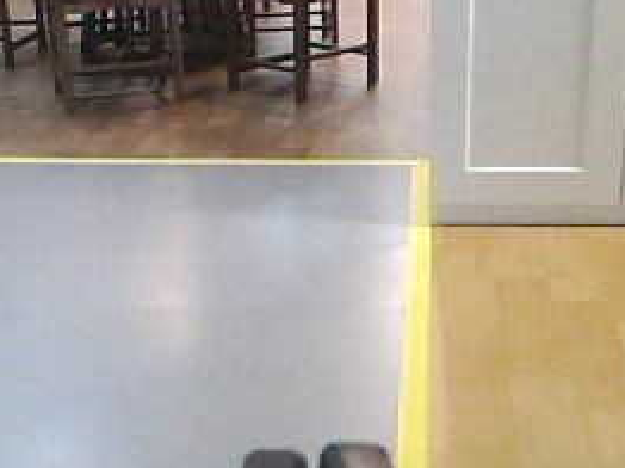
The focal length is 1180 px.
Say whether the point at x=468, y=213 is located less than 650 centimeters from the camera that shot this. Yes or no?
yes
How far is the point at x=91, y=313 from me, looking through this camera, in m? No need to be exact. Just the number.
2.53
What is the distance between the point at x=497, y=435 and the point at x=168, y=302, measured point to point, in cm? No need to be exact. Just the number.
88
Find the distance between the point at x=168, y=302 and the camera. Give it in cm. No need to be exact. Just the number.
258
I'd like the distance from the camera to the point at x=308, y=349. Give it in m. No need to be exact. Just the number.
2.33
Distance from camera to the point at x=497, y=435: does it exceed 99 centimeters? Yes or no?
yes
